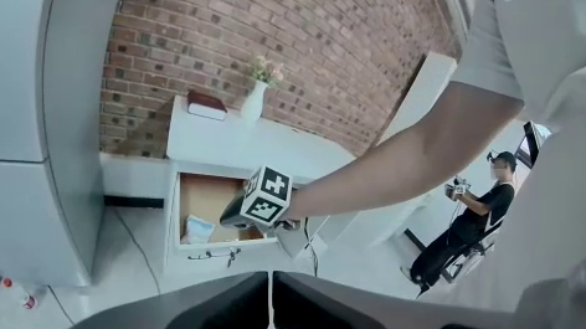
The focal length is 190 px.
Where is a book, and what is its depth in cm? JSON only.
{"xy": [205, 108], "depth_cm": 78.7}
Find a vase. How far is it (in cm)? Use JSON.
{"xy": [256, 97], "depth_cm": 100.8}
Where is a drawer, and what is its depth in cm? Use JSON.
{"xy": [216, 198], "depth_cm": 78.1}
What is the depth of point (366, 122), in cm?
180.0
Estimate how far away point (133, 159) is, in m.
1.063
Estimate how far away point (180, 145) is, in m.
0.525
